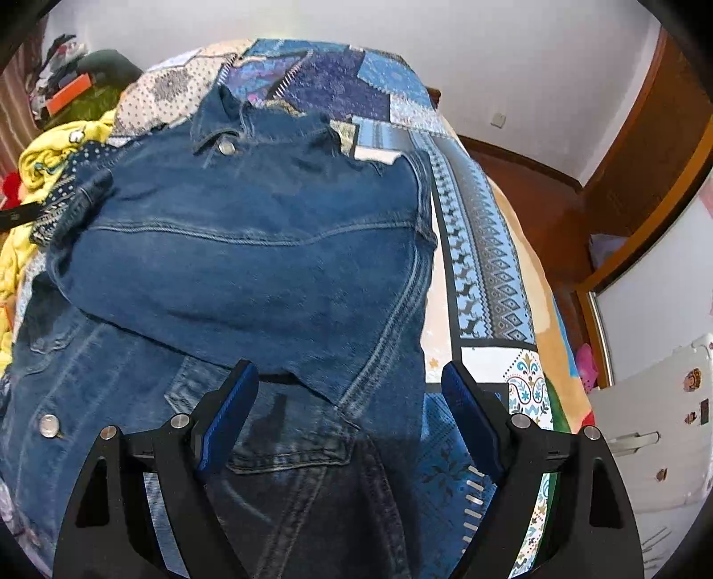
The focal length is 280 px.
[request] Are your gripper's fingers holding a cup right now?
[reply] No, they aren't.
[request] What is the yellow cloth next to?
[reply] The yellow cloth is next to the denim garment, on its left side.
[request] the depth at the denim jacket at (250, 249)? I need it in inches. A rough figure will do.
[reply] 7 in
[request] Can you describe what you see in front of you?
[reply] I see a blue denim garment spread out on a bed with a patchwork-patterned cover, with my two gripper fingers in front, a pile of cloth to the left, and a brown doorway and a white surface with stickers to the right.
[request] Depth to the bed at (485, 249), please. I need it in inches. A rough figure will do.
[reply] 9 in
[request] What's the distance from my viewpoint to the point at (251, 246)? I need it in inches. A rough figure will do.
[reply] 7 in
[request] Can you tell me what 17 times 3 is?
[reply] It's 51.
